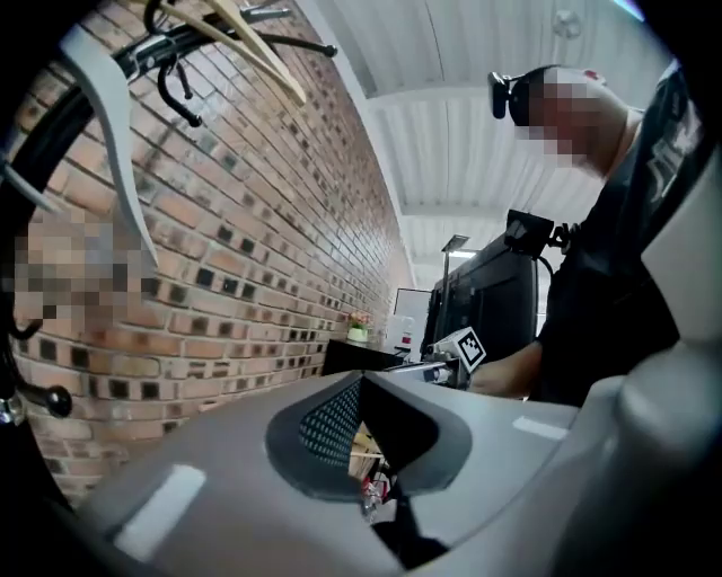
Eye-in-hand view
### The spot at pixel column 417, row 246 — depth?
around 333.5 cm

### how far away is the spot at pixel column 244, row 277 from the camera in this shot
around 44.0 cm

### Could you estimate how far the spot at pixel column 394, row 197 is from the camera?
around 177.7 cm

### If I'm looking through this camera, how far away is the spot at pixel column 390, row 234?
around 180.2 cm

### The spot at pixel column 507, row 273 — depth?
around 55.1 cm

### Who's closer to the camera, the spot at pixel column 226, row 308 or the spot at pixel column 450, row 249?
the spot at pixel column 226, row 308

